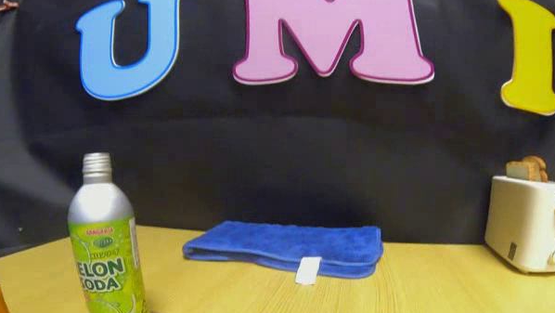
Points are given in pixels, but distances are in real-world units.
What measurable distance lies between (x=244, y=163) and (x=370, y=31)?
1.367 ft

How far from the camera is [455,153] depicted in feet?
1.774

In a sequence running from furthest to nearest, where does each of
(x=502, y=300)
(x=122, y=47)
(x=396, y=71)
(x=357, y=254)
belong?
(x=122, y=47), (x=396, y=71), (x=357, y=254), (x=502, y=300)

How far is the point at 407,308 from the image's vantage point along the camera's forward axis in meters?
0.294

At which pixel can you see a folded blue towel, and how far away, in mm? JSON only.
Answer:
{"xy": [286, 244], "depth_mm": 528}

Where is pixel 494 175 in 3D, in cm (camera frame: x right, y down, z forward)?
(47.0, 1.9, 52.5)

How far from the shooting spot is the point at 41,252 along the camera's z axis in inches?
19.16

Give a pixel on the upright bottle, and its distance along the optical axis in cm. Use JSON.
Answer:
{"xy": [106, 252], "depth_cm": 20.3}

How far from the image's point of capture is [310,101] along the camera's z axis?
593 millimetres

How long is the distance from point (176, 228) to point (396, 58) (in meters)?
0.685

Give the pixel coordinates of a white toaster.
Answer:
(535,224)

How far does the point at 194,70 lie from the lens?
63.2cm

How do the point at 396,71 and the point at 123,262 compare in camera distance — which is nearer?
the point at 123,262

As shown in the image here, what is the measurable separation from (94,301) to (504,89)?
765 millimetres

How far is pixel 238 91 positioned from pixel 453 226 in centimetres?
57.3

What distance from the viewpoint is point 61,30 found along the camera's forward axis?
0.678 metres

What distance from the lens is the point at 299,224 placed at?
0.647 m

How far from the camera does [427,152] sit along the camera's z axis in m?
0.556

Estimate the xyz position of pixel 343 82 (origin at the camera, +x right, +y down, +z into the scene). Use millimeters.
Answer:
(130, -172, 570)

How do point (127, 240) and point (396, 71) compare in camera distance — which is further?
point (396, 71)
